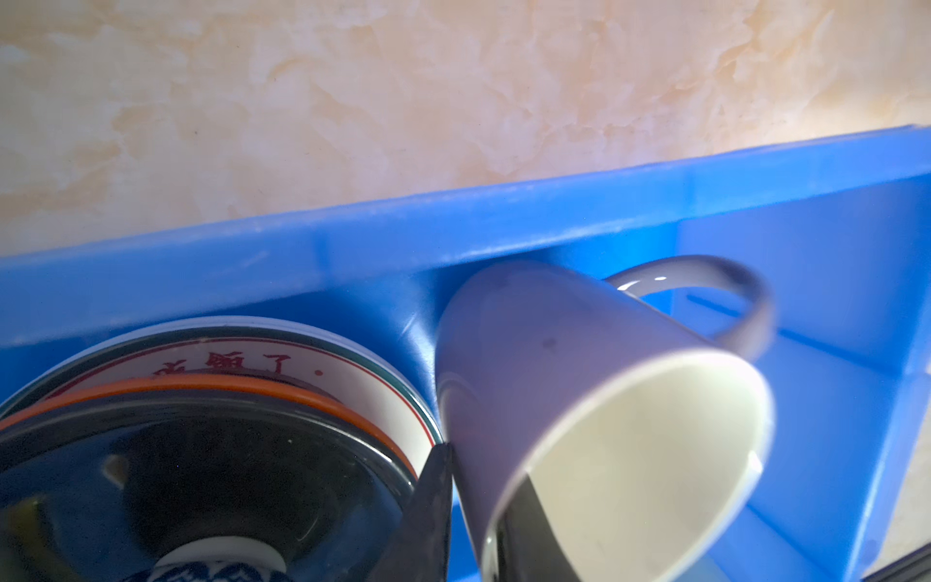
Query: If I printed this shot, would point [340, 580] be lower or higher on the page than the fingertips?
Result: Lower
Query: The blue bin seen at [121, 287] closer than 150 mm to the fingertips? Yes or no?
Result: Yes
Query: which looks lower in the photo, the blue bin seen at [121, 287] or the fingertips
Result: The fingertips
